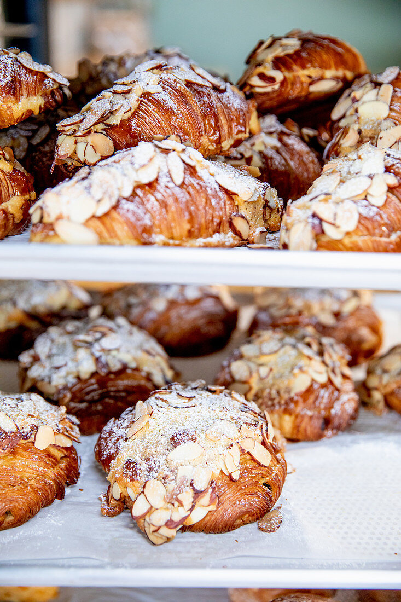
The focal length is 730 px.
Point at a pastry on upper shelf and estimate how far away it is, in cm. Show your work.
Position in the image: (157, 202)
Opposite edges: (34, 205), (280, 200)
Size in pixels = √((280 − 34)² + (205 − 200)²) = 246 px
Actual size ≈ 13.7 cm
Depth = focal length × actual size ÷ size in pixels = 730 × 13.7 ÷ 246 = 40.7 cm
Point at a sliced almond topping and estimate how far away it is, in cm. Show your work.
Position in the image: (75, 233)
Opposite edges: (53, 225), (98, 241)
Size in pixels = √((98 − 53)² + (241 − 225)²) = 48 px
Actual size ≈ 2.5 cm
Depth = focal length × actual size ÷ size in pixels = 730 × 2.5 ÷ 48 = 38.0 cm
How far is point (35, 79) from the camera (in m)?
0.450
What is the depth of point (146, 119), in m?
0.436
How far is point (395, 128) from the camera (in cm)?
45.1
